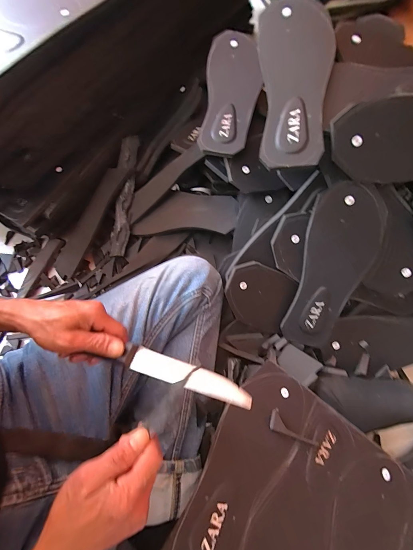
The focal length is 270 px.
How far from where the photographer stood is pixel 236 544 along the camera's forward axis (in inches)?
11.75

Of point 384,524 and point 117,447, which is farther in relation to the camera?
point 384,524

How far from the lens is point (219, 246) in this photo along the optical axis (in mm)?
561

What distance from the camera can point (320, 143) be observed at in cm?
34.3

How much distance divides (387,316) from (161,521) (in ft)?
1.48

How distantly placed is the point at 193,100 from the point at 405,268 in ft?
1.66

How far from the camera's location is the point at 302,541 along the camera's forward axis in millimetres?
317

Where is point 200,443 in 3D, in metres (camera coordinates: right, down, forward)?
(-0.009, 0.266, 0.431)

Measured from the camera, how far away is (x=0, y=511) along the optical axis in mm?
286

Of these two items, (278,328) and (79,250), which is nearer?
(278,328)

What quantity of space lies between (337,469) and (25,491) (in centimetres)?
38.0

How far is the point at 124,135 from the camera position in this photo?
579 millimetres

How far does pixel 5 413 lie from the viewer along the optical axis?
1.112ft

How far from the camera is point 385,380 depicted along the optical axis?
1.470ft

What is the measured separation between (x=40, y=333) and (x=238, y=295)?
0.903 feet

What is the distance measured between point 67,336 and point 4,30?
0.47 meters

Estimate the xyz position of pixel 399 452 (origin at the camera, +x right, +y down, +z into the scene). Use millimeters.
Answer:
(304, 279, 430)

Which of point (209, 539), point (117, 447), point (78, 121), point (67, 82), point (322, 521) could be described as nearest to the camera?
point (117, 447)

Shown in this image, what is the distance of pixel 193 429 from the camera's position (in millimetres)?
440

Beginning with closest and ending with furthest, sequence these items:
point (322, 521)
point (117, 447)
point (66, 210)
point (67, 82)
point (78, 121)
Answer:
1. point (117, 447)
2. point (322, 521)
3. point (67, 82)
4. point (78, 121)
5. point (66, 210)

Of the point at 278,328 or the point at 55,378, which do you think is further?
the point at 278,328

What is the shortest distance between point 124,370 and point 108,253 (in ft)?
0.87

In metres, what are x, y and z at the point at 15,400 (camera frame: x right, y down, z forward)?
(-0.246, 0.162, 0.352)
